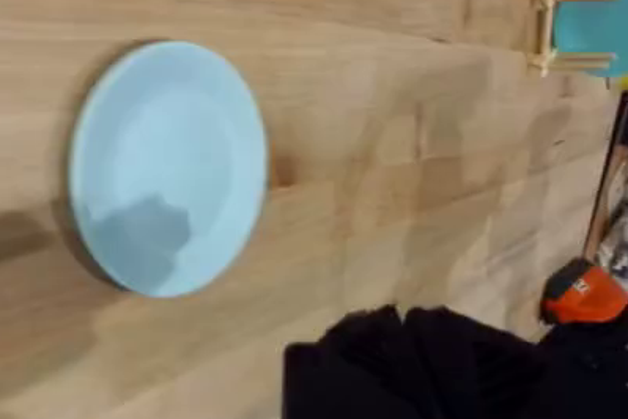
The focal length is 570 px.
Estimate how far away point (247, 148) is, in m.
0.293
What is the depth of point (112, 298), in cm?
25.9
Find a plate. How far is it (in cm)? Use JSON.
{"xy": [169, 156], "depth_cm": 25.9}
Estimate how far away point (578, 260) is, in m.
1.018
